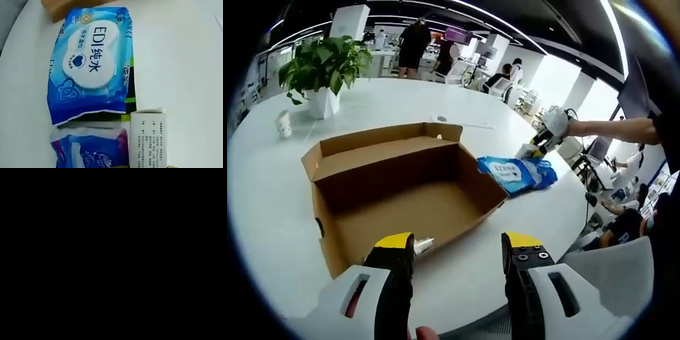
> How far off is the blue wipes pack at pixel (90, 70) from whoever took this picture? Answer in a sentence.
The depth is 15.9 centimetres.
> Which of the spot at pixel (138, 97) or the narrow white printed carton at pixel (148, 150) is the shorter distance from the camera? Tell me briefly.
The narrow white printed carton at pixel (148, 150), it seems.
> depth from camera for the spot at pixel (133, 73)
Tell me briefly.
Roughly 18.5 centimetres from the viewpoint.
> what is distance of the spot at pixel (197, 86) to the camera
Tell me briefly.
Roughly 17.0 centimetres.
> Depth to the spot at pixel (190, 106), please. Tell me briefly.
Roughly 16.2 centimetres.
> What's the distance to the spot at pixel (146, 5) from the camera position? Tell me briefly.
Maybe 23.7 centimetres.
